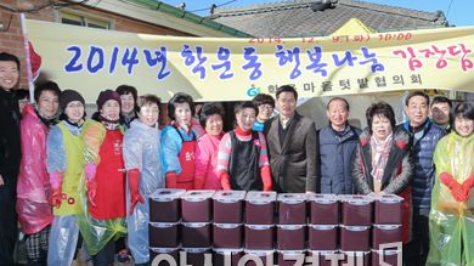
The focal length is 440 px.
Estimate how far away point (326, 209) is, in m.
3.510
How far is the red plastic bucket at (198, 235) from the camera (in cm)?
356.1
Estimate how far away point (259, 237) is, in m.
3.535
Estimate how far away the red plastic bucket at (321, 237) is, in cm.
351.4
